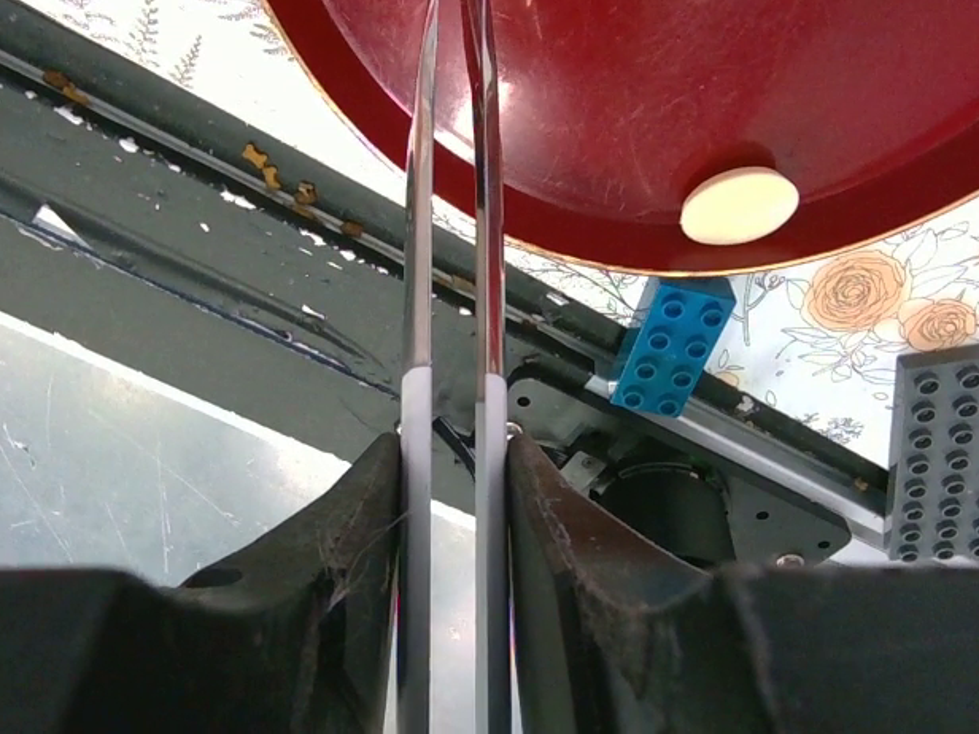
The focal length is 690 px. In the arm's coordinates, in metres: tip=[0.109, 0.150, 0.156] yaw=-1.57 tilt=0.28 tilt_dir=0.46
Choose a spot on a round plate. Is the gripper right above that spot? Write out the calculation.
Round plate: at (884, 83)
Spot straight below the gripper: (505, 190)
Error right in the image: about 0.128 m
Error up in the image: about 0.042 m
Image right, in the arm's axes = (cos(yaw), sin(yaw)) = (cos(-1.57), sin(-1.57)) = (0.001, -1.000)
Image up, in the arm's axes = (-sin(yaw), cos(yaw)) = (1.000, 0.001)
Move = error right * image right + error up * image up = 0.128 * (0.001, -1.000) + 0.042 * (1.000, 0.001) = (0.042, -0.128) m
Target = tip + move = (0.109, 0.150) + (0.042, -0.128) = (0.151, 0.022) m
Distance to move = sqrt(0.042^2 + (-0.128)^2) = 0.135 m
Lined up (within 0.02 m)? 0.135 >= 0.02, so no
